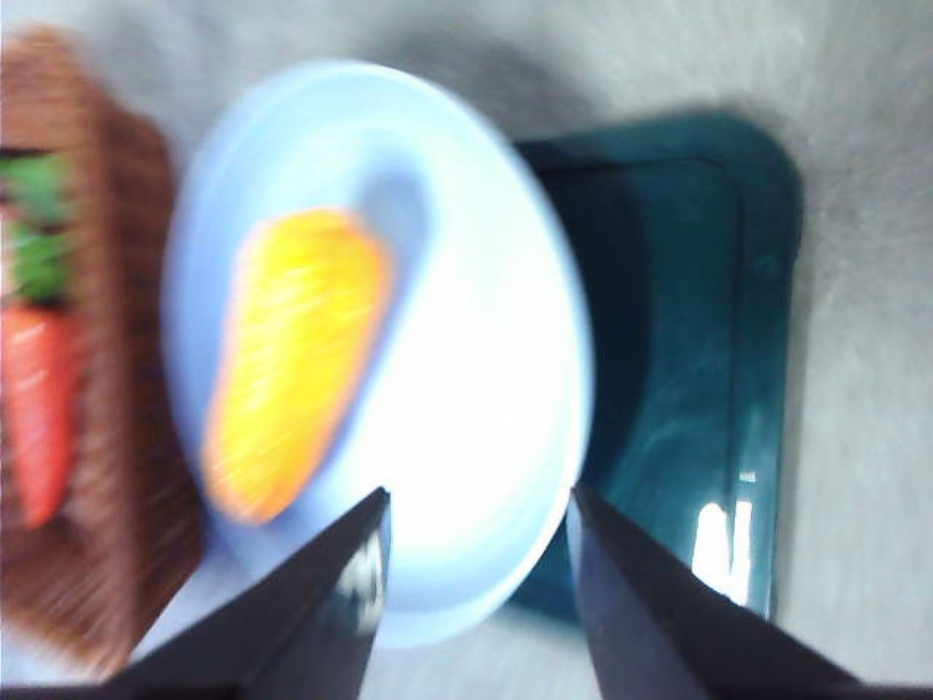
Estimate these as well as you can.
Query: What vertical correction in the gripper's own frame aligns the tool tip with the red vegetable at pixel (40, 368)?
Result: down by 2.5 inches
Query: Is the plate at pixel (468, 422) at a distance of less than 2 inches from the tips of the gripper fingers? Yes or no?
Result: no
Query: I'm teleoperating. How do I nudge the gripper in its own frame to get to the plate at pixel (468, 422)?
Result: left by 0.2 inches; down by 1.4 inches; forward by 4.0 inches
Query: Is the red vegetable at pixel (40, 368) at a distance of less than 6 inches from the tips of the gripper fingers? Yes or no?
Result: no
